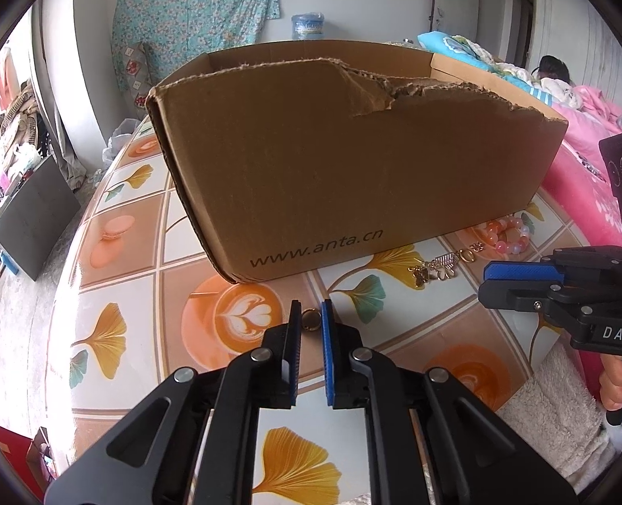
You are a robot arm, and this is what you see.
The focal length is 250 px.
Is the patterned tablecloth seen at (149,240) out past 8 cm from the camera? Yes
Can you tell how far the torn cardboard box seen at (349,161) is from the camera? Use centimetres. 10
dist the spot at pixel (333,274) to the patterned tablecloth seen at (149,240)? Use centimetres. 15
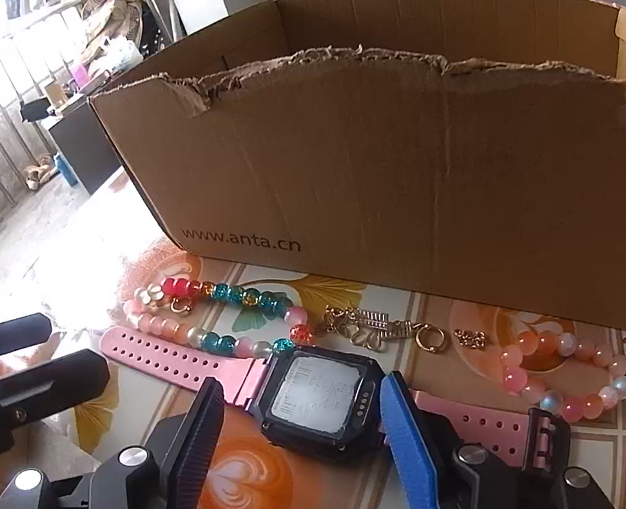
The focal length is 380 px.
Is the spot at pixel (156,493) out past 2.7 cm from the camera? Yes
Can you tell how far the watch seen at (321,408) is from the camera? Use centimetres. 12
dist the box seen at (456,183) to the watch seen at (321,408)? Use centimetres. 9
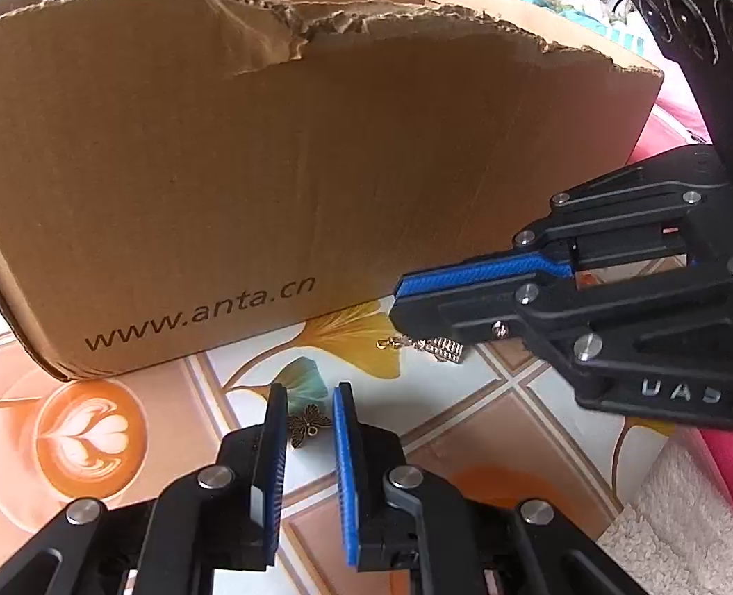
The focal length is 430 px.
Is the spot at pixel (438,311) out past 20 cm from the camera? No
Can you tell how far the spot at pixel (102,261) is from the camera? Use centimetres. 9
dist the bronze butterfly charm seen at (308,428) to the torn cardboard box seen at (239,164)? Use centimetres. 8
